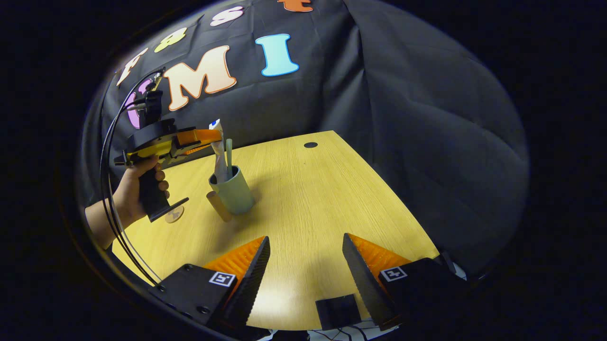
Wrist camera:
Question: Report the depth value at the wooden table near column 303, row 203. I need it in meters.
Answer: 0.331 meters

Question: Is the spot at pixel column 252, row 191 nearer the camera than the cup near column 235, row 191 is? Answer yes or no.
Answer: No

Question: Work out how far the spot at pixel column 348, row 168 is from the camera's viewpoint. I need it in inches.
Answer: 16.9 inches

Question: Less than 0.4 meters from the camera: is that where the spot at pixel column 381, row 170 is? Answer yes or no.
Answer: No

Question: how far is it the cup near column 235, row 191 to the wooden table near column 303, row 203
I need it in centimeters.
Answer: 15.2 centimeters

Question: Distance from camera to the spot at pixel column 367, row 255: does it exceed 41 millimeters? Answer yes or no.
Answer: Yes

